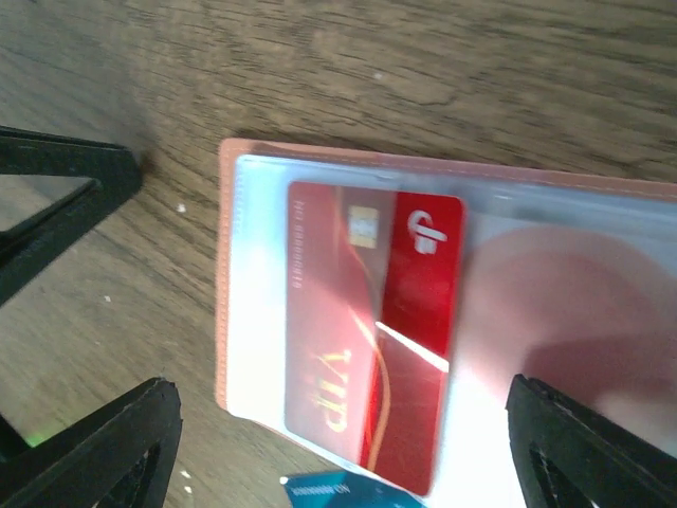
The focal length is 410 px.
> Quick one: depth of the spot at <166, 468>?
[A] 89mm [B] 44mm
[A]
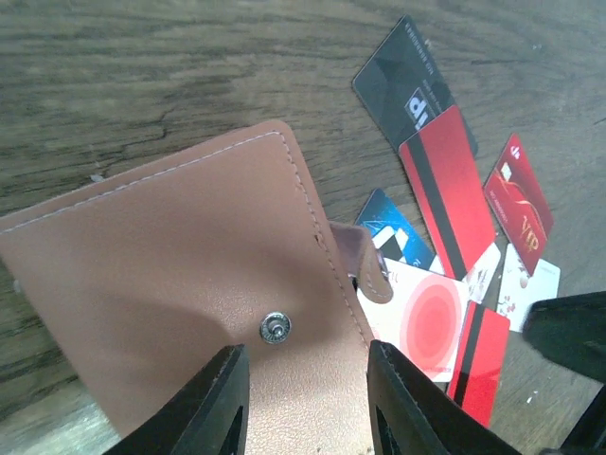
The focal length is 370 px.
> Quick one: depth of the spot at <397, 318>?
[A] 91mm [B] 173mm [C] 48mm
[B]
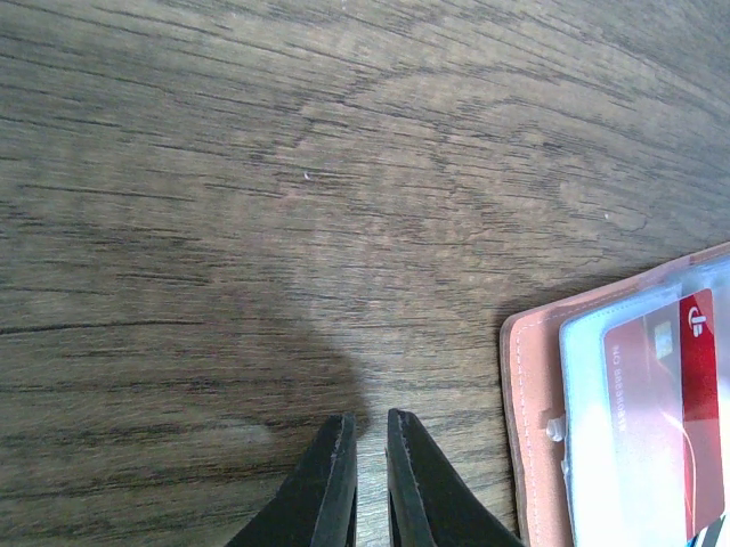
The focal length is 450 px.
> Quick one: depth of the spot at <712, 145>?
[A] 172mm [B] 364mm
[A]
